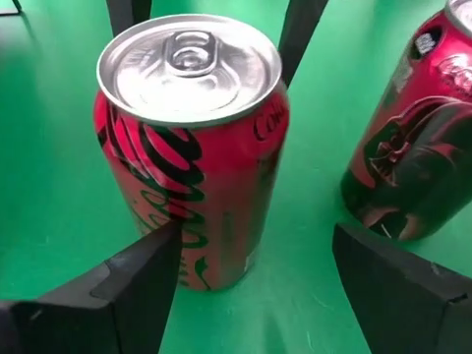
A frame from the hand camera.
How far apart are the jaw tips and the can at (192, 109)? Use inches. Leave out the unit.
1.9
